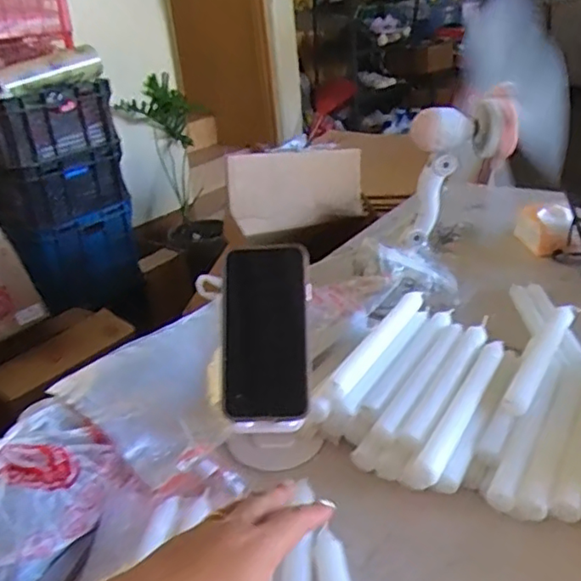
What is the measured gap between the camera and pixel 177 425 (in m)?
0.541

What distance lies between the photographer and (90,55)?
2293 millimetres

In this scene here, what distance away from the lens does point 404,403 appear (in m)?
0.540

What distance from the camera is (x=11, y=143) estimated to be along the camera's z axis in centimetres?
190.7

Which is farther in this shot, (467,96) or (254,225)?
(254,225)

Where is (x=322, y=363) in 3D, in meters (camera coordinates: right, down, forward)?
(0.035, 0.082, 0.652)

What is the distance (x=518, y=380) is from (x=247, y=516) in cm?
33.4

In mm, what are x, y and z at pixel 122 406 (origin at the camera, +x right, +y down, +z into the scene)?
(-155, 107, 540)

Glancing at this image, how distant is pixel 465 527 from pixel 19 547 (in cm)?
34.5

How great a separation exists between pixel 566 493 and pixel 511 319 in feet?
1.093

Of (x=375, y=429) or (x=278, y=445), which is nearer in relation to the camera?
(x=375, y=429)

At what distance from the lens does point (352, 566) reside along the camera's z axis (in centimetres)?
45.4

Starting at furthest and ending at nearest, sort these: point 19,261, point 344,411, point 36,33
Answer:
point 36,33 > point 19,261 > point 344,411

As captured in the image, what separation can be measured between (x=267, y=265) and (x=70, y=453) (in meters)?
0.236

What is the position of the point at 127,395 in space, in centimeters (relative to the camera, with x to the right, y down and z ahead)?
(-15.5, 10.0, 55.9)

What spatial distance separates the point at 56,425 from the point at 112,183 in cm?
162.7

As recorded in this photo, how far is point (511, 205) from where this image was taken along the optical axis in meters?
1.019

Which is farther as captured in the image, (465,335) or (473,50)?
(473,50)

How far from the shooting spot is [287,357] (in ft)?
1.725

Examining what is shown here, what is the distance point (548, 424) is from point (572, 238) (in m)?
0.481

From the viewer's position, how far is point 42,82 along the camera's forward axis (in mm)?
1974

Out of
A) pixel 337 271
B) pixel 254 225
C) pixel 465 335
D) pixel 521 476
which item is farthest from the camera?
pixel 254 225

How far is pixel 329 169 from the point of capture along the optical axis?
1.394m
